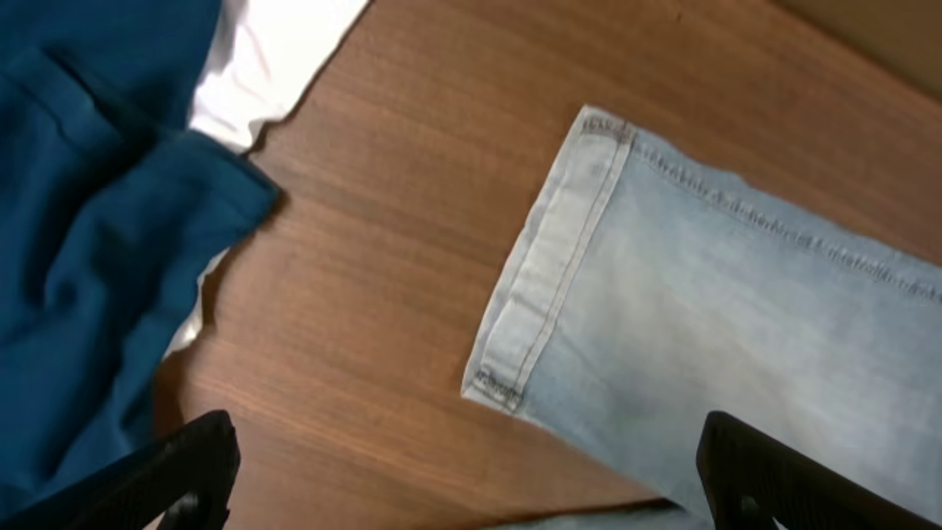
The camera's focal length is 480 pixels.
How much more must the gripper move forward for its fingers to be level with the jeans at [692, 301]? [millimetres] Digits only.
207
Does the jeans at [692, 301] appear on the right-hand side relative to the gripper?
Yes
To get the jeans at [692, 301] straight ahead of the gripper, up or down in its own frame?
down
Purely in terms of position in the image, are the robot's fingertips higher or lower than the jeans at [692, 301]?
Lower
